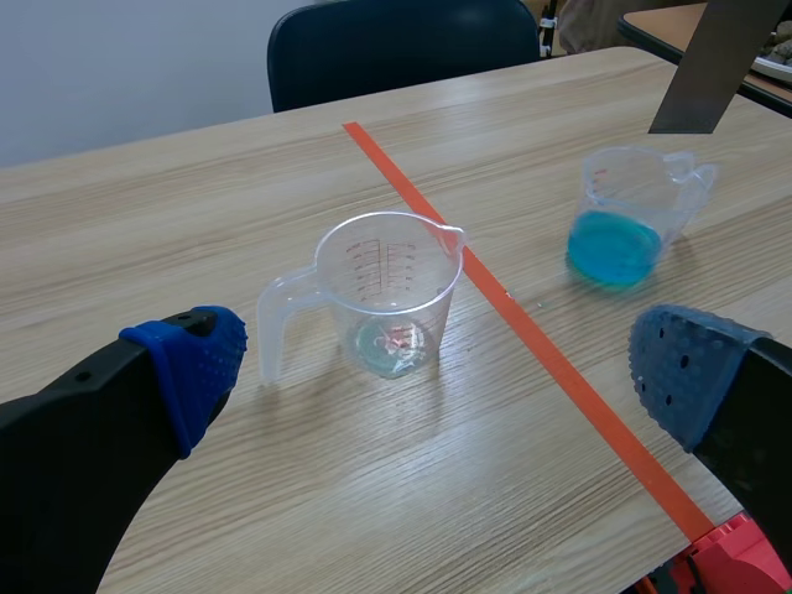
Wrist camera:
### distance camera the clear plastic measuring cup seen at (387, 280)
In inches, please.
14.6 inches

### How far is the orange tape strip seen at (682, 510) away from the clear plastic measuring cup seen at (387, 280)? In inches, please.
9.6 inches

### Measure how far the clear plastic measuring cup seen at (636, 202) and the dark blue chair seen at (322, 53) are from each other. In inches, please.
18.7 inches

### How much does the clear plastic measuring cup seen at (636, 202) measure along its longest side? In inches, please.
4.4 inches

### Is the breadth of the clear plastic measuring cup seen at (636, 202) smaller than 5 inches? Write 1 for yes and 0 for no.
1

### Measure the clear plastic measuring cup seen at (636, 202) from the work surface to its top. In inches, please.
3.4 inches

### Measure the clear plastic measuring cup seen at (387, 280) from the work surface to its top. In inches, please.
3.5 inches

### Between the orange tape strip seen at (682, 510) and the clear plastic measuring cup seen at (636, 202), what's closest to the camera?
the orange tape strip

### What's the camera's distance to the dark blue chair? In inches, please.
26.4 inches

